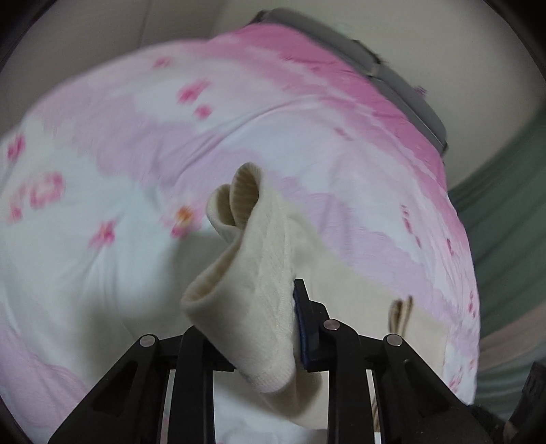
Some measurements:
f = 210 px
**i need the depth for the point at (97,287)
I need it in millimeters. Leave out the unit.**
159

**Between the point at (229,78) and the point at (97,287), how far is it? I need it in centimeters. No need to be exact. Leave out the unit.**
49

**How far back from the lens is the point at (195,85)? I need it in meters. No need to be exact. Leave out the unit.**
0.31

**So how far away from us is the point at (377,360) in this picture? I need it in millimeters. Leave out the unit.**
60

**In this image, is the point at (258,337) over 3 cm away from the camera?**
Yes

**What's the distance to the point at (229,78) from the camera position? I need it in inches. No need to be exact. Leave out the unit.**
15

